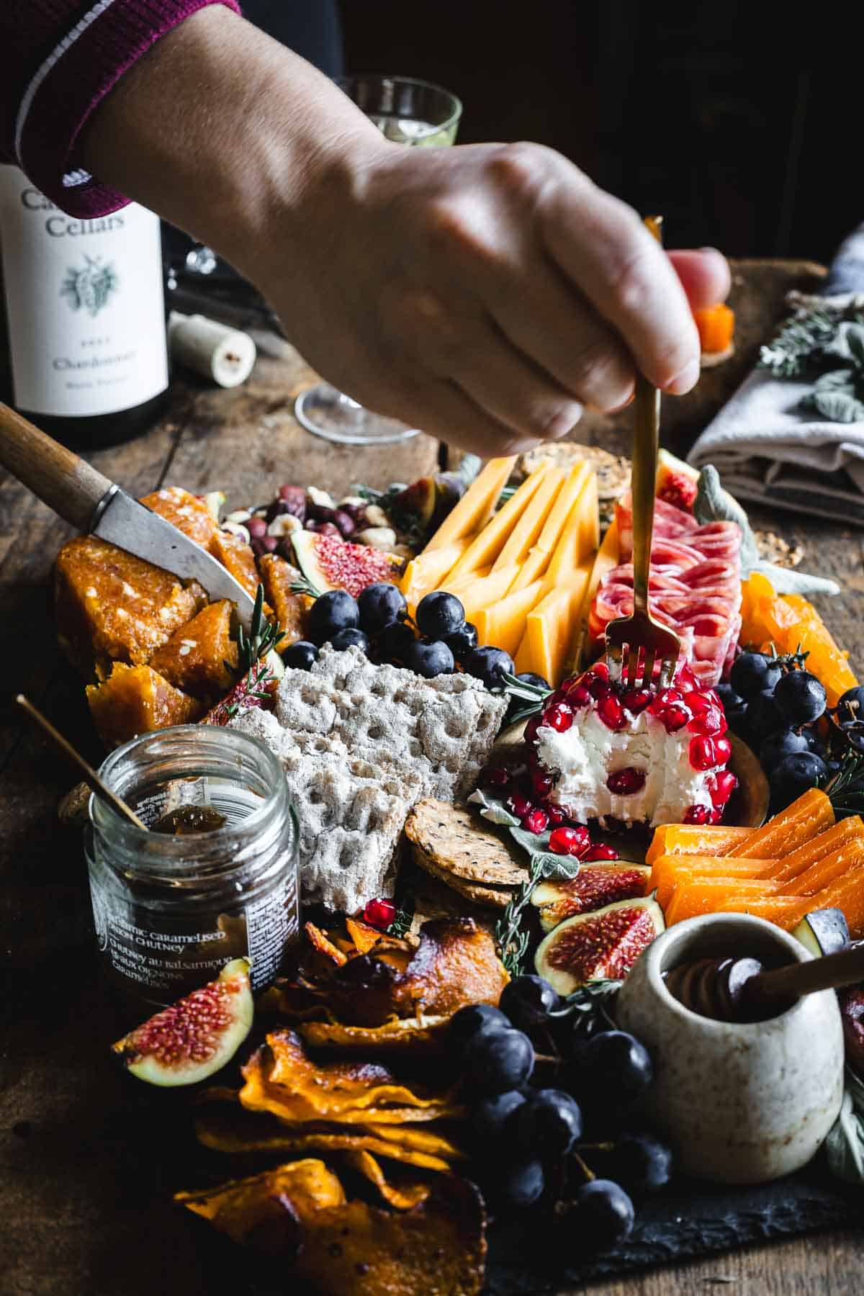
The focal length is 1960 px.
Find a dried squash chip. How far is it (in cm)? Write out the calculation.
Location: (309, 1140)
Opposite edges: (196, 1127), (447, 1156)
Apparent size = √((447 − 196)² + (1156 − 1127)²) = 253 px
Real size ≈ 6.6 cm
Depth = focal length × real size / apparent size = 1960 × 6.6 / 253 = 51.1 cm
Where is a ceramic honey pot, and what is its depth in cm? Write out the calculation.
Location: (734, 1062)
Opposite edges: (685, 921), (779, 1176)
Apparent size = √((779 − 685)² + (1176 − 921)²) = 272 px
Real size ≈ 7.1 cm
Depth = focal length × real size / apparent size = 1960 × 7.1 / 272 = 51.2 cm
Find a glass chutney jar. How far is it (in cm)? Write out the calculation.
Location: (192, 870)
Opposite edges: (179, 997), (205, 725)
Apparent size = √((205 − 179)² + (997 − 725)²) = 273 px
Real size ≈ 7.7 cm
Depth = focal length × real size / apparent size = 1960 × 7.7 / 273 = 55.3 cm
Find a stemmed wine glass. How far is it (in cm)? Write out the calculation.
Location: (403, 127)
Opposite edges: (343, 441), (411, 78)
Apparent size = √((411 − 343)² + (441 − 78)²) = 369 px
Real size ≈ 16.7 cm
Depth = focal length × real size / apparent size = 1960 × 16.7 / 369 = 88.7 cm
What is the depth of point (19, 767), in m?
0.668
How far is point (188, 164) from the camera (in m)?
0.532
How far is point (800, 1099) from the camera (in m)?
0.510
